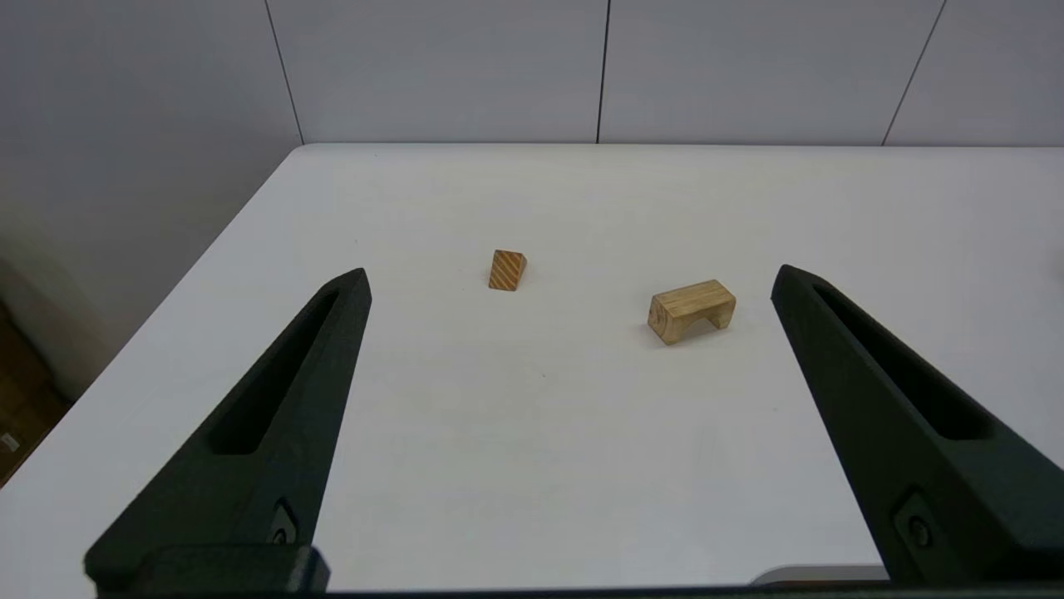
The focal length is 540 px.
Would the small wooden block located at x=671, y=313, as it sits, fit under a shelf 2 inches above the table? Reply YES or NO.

YES

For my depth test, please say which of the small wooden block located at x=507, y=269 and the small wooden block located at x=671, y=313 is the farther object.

small wooden block located at x=507, y=269

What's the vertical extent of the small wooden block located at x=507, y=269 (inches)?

0.8

